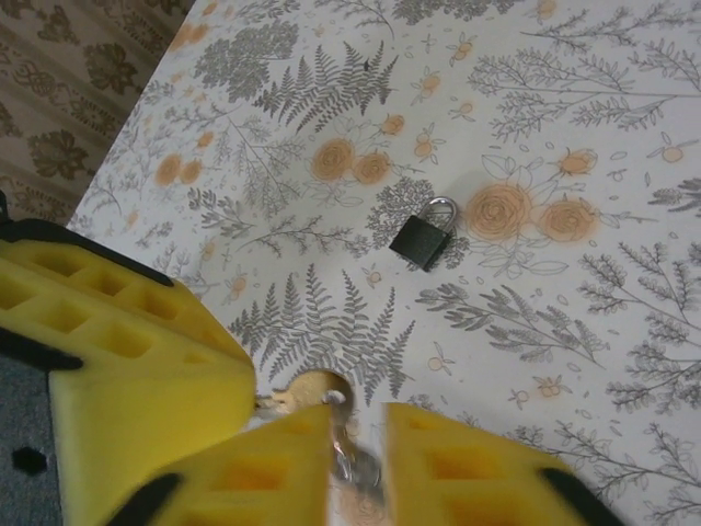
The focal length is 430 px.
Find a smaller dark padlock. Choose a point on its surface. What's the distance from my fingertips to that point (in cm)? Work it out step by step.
Where the fingertips would meet: at (359, 425), depth: about 9.3 cm
Smaller dark padlock: at (420, 241), depth: about 28.0 cm
Ahead = object depth - fingertip depth = 28.0 - 9.3 = 18.7 cm
Right of the fingertips: about 4.2 cm
Down from the fingertips: about -4.9 cm
Straight-line distance = sqrt(ahead^2 + right^2 + down^2) = sqrt(18.7^2 + 4.2^2 + (-4.9)^2) = 19.8 cm
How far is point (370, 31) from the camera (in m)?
0.390
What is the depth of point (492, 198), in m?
0.279
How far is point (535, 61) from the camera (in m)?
0.298
